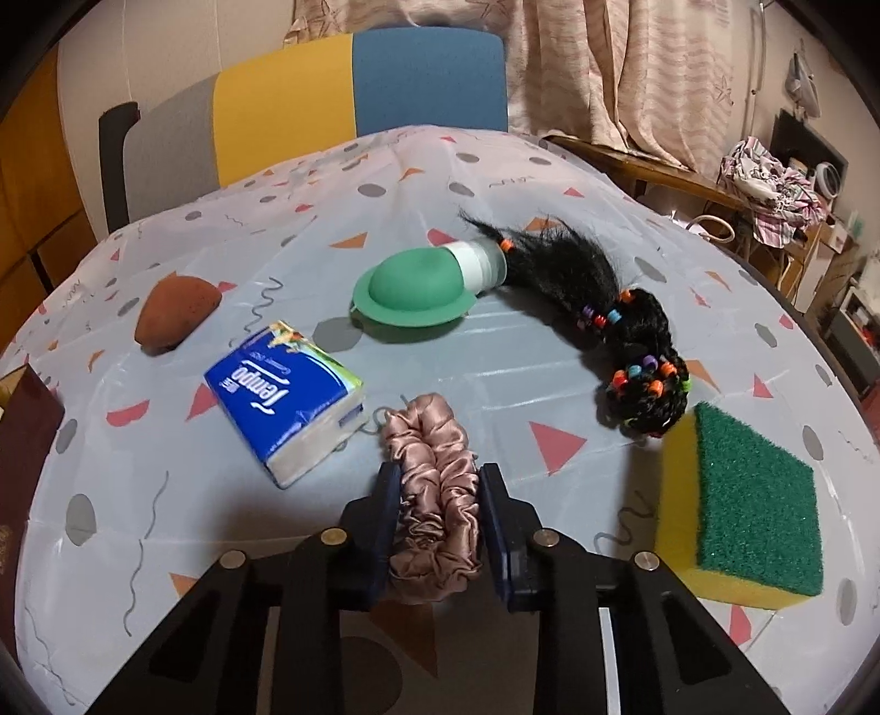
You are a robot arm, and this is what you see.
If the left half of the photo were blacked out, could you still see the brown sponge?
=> No.
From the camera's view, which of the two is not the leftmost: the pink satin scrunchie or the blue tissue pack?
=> The pink satin scrunchie.
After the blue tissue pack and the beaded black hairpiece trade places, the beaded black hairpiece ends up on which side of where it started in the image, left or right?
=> Left.
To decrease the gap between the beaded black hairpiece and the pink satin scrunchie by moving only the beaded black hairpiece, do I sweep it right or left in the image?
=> Left.
